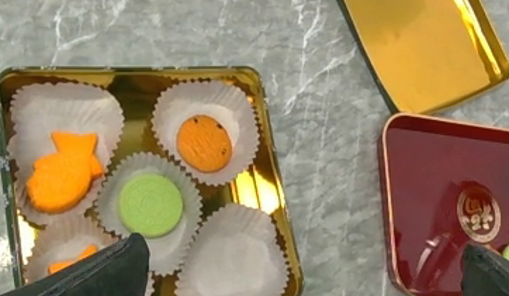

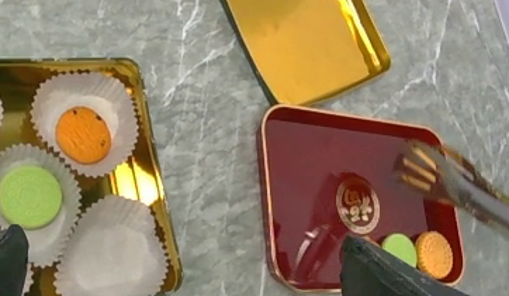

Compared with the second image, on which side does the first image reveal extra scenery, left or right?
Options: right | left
left
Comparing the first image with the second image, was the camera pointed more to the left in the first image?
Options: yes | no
yes
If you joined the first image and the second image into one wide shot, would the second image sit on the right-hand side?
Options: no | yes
yes
